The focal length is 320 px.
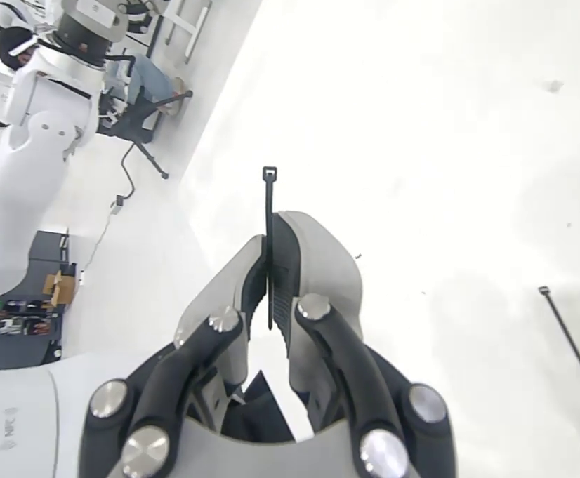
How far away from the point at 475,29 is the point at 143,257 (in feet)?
8.96

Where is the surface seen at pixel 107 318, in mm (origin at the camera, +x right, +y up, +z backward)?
(-1857, -798, -3034)

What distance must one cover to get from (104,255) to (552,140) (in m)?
3.91

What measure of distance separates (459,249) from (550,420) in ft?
0.41

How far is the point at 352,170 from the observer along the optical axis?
36.0 cm

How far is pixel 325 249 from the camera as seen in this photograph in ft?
0.35

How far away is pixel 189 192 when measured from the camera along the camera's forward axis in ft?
2.09

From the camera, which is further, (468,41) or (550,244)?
(468,41)

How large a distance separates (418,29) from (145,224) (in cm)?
274.5

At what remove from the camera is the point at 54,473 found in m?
0.28

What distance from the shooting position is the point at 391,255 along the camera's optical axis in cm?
31.3

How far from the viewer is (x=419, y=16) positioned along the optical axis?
33.1cm

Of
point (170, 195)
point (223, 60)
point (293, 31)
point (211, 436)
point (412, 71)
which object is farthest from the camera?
point (170, 195)

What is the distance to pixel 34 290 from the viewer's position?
383.6cm

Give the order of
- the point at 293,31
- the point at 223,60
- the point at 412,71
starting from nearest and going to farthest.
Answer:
the point at 412,71 < the point at 293,31 < the point at 223,60

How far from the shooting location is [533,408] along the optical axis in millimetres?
227

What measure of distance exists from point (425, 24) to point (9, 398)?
0.58 metres

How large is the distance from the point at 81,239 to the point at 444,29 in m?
4.82

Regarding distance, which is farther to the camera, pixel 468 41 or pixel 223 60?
pixel 223 60

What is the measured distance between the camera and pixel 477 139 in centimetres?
27.5

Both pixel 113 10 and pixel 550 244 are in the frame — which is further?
pixel 113 10

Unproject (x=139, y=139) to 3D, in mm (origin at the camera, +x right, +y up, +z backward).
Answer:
(-1250, 825, -2465)

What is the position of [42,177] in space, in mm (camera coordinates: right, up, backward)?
(-349, 86, -412)
